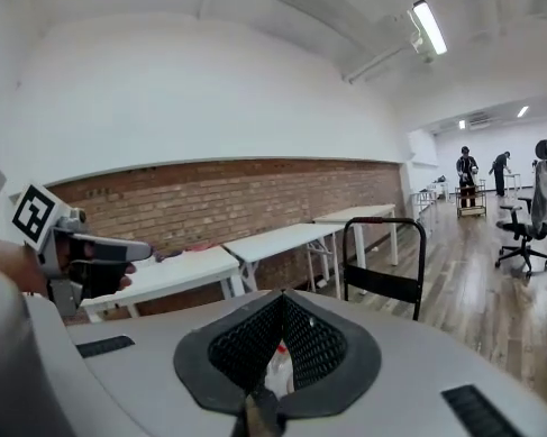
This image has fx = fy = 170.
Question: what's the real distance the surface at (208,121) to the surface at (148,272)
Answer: 1.13 metres

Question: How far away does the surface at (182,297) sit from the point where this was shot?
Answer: 1.21 metres

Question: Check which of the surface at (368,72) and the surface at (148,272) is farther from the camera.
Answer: the surface at (368,72)

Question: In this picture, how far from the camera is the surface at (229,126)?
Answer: 1.25 metres

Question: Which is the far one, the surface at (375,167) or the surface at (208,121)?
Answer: the surface at (375,167)

